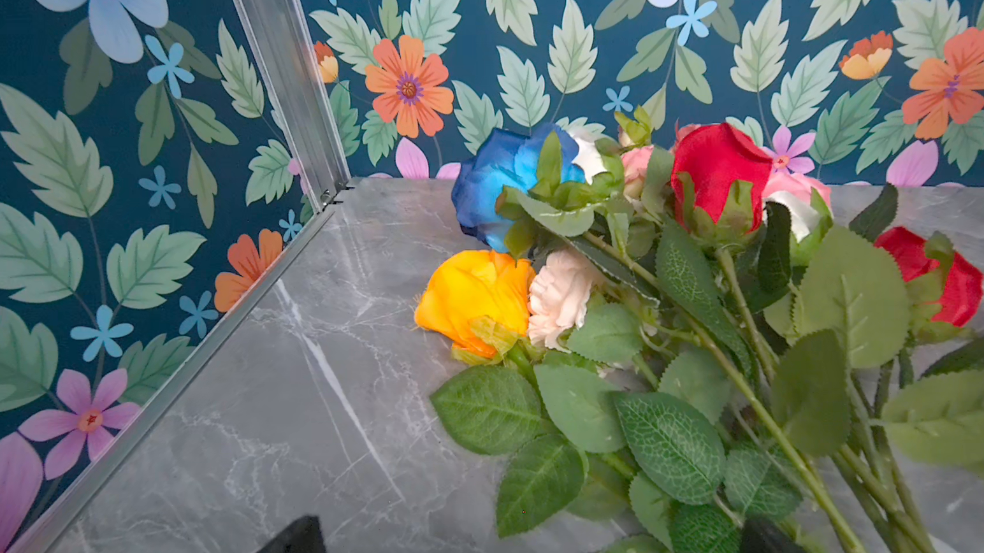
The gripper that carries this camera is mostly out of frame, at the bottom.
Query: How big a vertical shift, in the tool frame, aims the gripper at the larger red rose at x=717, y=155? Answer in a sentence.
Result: Aligning the fingers with the larger red rose at x=717, y=155, as seen in the wrist camera, takes a vertical move of 50 mm up.
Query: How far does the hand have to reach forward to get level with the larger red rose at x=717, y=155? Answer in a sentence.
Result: The approach-axis offset between the TCP and the larger red rose at x=717, y=155 is 164 mm.
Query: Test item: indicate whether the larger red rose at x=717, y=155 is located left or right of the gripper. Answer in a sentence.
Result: Compared with the jaws, the larger red rose at x=717, y=155 is off to the right.
